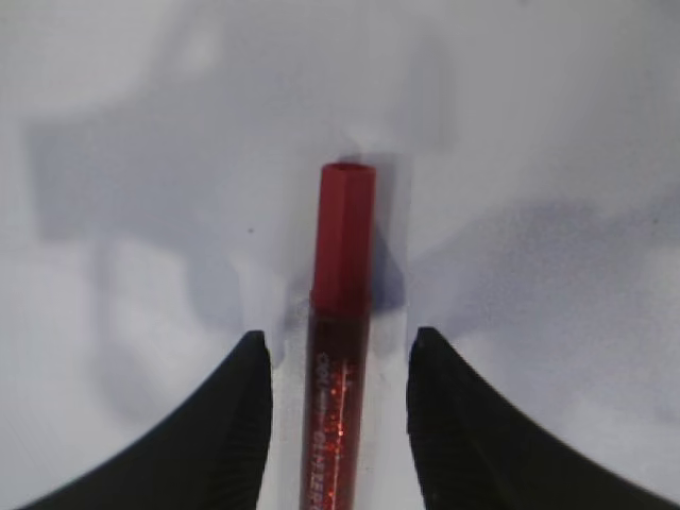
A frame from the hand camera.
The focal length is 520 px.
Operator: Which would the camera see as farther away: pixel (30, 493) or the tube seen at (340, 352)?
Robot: That would be pixel (30, 493).
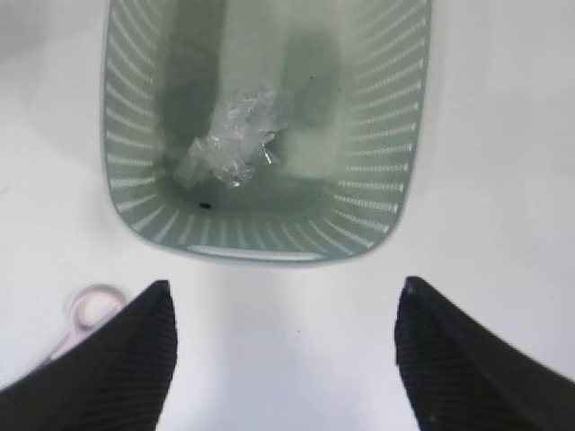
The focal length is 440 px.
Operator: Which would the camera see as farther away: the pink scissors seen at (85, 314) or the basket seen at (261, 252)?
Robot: That would be the pink scissors.
